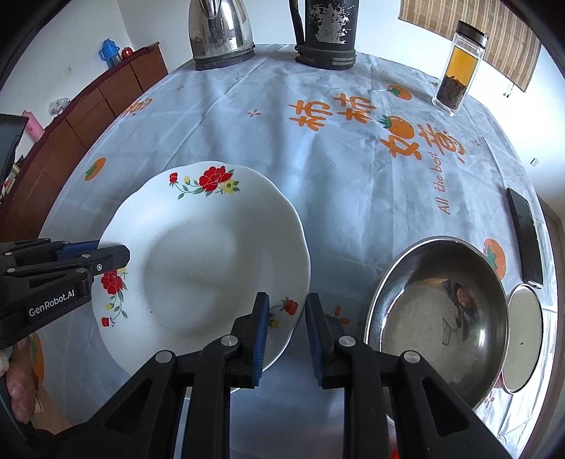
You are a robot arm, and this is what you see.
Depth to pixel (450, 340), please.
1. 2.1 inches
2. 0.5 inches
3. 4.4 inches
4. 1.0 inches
3.

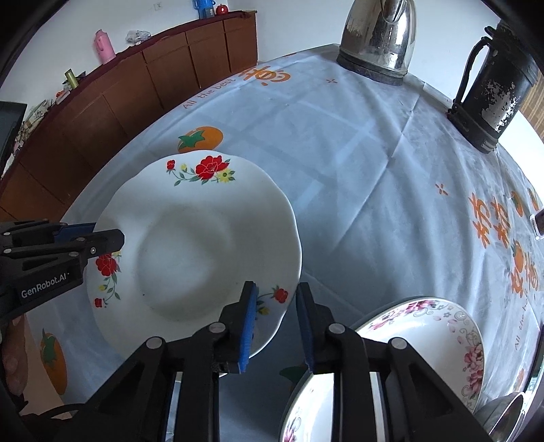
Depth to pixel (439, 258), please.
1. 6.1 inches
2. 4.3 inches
1.

